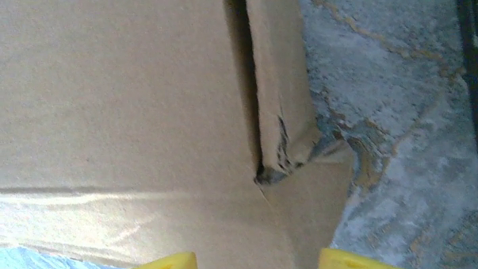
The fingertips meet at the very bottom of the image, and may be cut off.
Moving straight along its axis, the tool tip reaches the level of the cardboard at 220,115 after 1.9 cm.
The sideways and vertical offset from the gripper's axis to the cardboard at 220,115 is 1.1 cm left and 4.1 cm up.
